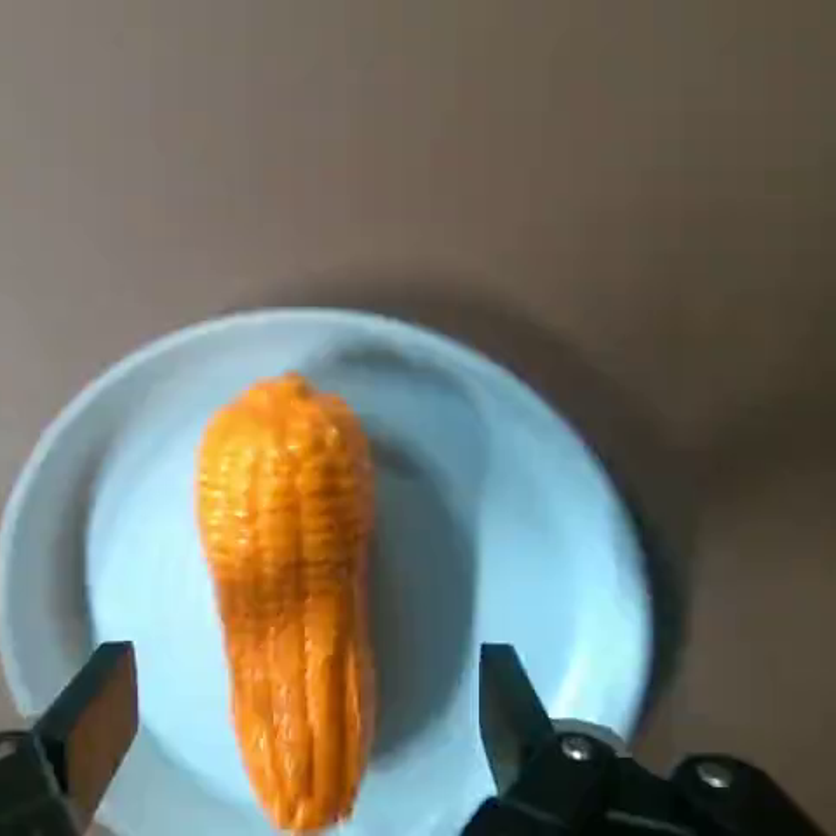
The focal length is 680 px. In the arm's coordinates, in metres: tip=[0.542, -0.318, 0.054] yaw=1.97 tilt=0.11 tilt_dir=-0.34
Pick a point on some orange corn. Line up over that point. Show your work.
Orange corn: at (291, 594)
Where the gripper would land: (315, 643)
Gap right in the picture ≈ -0.005 m
Gap up in the picture ≈ 0.013 m
Picture right, in the arm's axes = (cos(yaw), sin(yaw)) = (cos(1.97), sin(1.97)) = (-0.389, 0.921)
Picture up, in the arm's axes = (-sin(yaw), cos(yaw)) = (-0.921, -0.389)
Move = gap right × picture right + gap up × picture up = -0.005 × (-0.389, 0.921) + 0.013 × (-0.921, -0.389) = (-0.010, -0.010) m
Target = tip + move = (0.542, -0.318) + (-0.010, -0.010) = (0.532, -0.328) m
Distance to move = √((-0.010)² + (-0.010)²) = 0.014 m
Lined up before the move (within 0.02 m)? 0.014 < 0.02, so yes
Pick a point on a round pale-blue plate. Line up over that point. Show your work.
Round pale-blue plate: at (537, 558)
Where the gripper would land: (315, 643)
Gap right in the picture ≈ 0.060 m
Gap up in the picture ≈ 0.007 m
Picture right, in the arm's axes = (cos(yaw), sin(yaw)) = (cos(1.97), sin(1.97)) = (-0.389, 0.921)
Picture up, in the arm's axes = (-sin(yaw), cos(yaw)) = (-0.921, -0.389)
Move = gap right × picture right + gap up × picture up = 0.060 × (-0.389, 0.921) + 0.007 × (-0.921, -0.389) = (-0.030, 0.053) m
Target = tip + move = (0.542, -0.318) + (-0.030, 0.053) = (0.512, -0.265) m
Distance to move = √((-0.030)² + 0.053²) = 0.061 m
Lined up before the move (within 0.02 m)? 0.061 ≥ 0.02, so no
